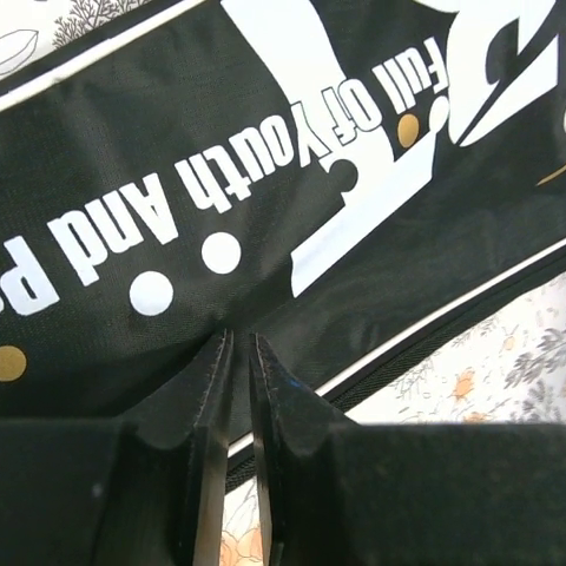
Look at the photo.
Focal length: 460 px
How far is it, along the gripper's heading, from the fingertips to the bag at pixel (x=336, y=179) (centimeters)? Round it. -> about 6 cm
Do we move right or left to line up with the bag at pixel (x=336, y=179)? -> right
